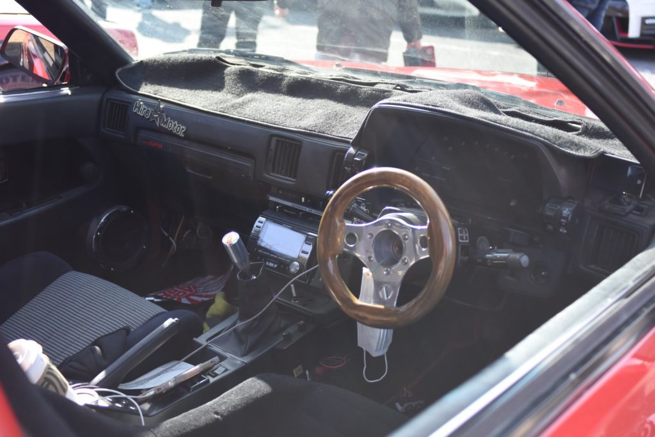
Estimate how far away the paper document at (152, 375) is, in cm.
205.9
